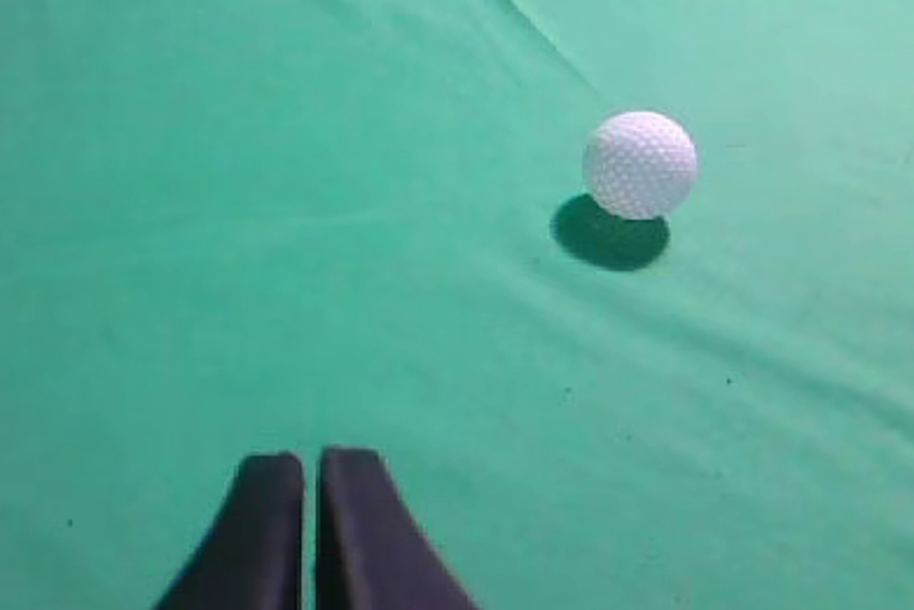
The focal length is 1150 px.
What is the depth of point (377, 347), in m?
0.371
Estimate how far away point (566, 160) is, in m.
0.459
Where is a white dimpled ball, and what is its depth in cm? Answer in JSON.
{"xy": [641, 153], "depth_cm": 40.2}
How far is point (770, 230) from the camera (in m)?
0.428
